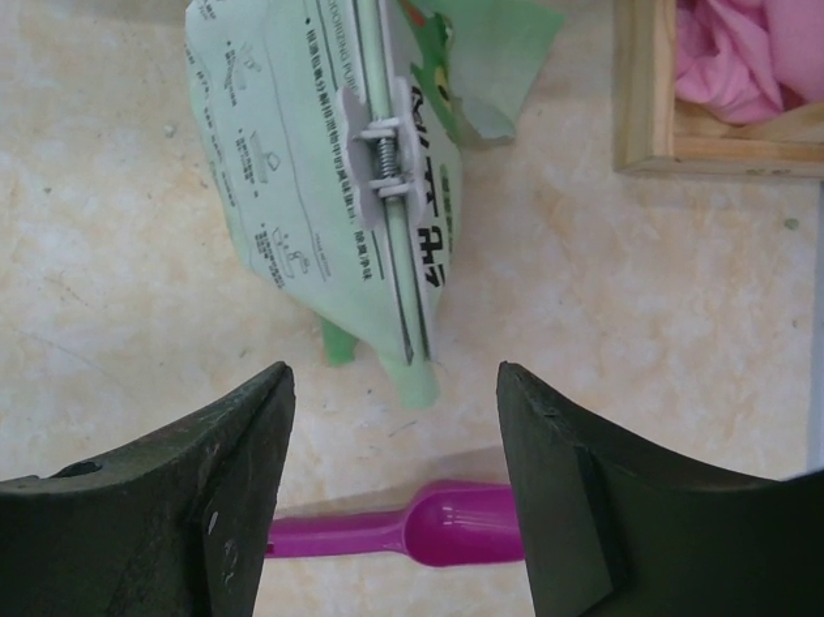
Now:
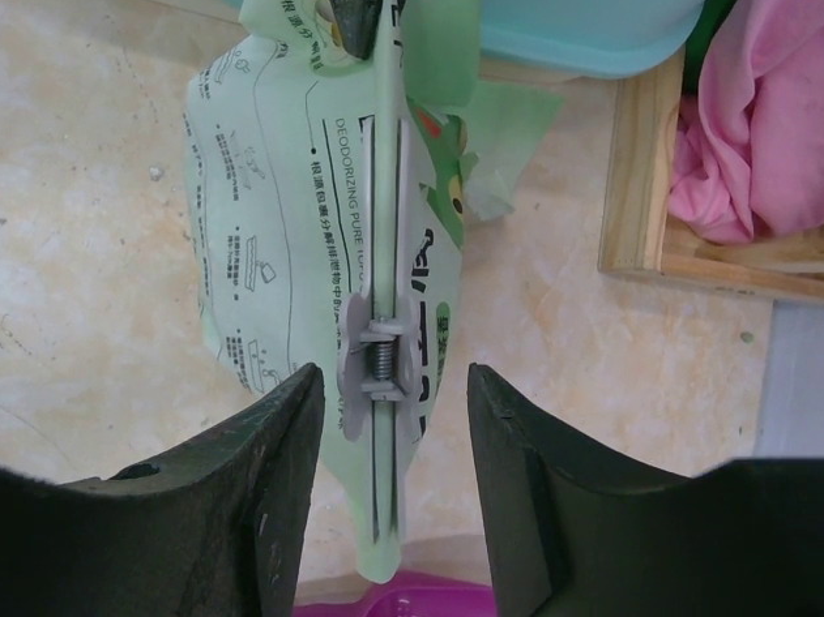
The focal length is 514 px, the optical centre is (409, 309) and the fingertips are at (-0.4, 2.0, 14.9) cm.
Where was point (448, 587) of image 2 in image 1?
[492, 488]
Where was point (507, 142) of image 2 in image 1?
[505, 60]
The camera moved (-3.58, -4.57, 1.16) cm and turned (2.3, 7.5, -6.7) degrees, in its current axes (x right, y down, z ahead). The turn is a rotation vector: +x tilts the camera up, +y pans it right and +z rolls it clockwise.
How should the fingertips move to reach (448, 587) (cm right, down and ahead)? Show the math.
Same point in image 1: (492, 488)
Lens distortion: small
Corrected for the turn = (492, 488) rotated by (-2.3, -7.5, 6.7) degrees = (402, 514)
Parallax in y = 514 − 587 = -73 px
Pixels from centre = 514 − 309 = 205 px
Depth = (focal length × move down − pixels from centre × move ahead) ÷ parallax = (514 × (-4.57) − 205 × 1.16) ÷ (-73) = (-2348.98 − 237.8) ÷ (-73) = -2586.78 ÷ (-73) = 35.4 cm
Right of the camera ≈ 2.7 cm
Down from the camera ≈ 19.4 cm
From the fingertips = (right, down, depth) − fingertips = (2.7, 19.4, 35.4) − (-0.4, 2.0, 14.9) = (3.1, 17.4, 20.5) cm
Would the fingertips close on that exact spot? no
